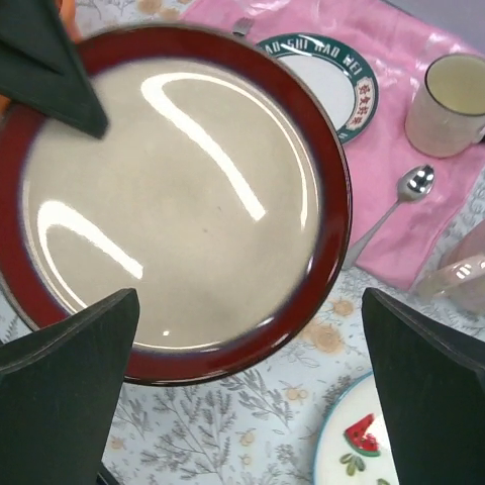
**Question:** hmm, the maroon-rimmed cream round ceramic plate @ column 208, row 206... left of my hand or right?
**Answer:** left

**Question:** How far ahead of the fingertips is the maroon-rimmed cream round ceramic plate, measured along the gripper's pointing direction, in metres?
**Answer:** 0.086

